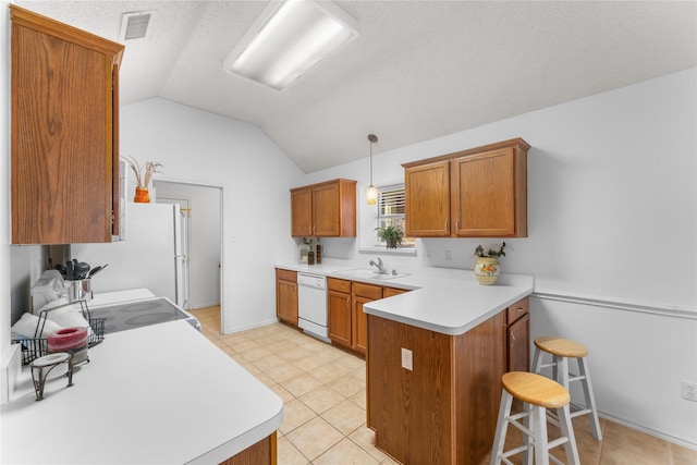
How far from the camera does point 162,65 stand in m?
2.59

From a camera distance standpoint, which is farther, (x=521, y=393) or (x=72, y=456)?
(x=521, y=393)

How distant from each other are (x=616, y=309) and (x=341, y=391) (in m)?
2.30

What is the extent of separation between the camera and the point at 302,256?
492 centimetres

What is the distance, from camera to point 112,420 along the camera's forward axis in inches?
31.1

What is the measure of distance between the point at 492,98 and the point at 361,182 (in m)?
1.93

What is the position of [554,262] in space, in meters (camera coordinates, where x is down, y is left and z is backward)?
(0.26, -1.77, -2.48)

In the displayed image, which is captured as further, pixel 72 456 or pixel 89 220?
pixel 89 220

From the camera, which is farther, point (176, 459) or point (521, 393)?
point (521, 393)

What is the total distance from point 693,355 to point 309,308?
135 inches

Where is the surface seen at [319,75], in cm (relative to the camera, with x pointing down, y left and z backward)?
(-157, 29, -290)

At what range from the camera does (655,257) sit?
2.06m

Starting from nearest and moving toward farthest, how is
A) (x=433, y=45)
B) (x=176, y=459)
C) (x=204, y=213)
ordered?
(x=176, y=459), (x=433, y=45), (x=204, y=213)

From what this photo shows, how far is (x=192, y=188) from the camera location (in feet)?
18.1

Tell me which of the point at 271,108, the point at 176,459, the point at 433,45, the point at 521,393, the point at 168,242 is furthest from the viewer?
the point at 271,108

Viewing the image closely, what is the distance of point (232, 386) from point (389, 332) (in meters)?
1.09

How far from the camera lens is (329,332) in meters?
3.62

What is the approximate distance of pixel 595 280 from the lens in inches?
90.3

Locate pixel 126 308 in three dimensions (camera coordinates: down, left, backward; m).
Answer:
(0.54, 1.56, -2.04)

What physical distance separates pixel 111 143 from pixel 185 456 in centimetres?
98

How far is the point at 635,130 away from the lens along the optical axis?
2129 mm

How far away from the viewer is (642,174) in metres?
2.11

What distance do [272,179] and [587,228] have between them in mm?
3951
